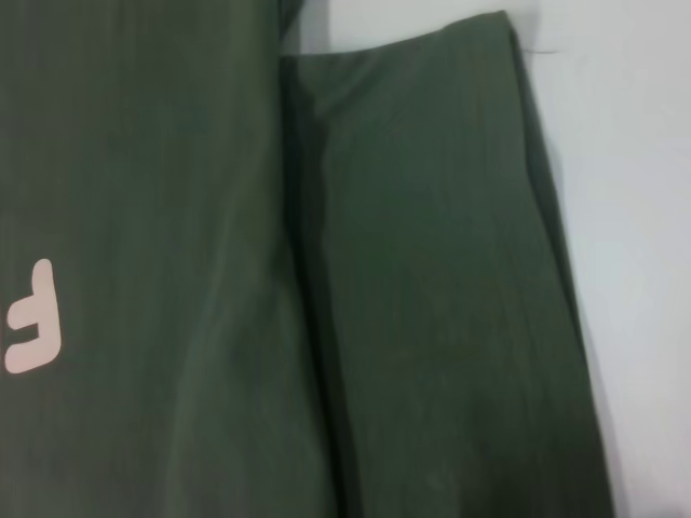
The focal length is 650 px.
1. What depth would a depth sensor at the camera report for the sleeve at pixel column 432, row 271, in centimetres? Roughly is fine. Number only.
22
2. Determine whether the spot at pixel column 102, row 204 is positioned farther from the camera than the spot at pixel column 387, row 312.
yes
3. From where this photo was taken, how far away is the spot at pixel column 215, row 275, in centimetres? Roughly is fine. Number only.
25
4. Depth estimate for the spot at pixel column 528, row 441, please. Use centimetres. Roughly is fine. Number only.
20
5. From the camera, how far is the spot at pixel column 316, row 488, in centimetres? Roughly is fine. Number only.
22
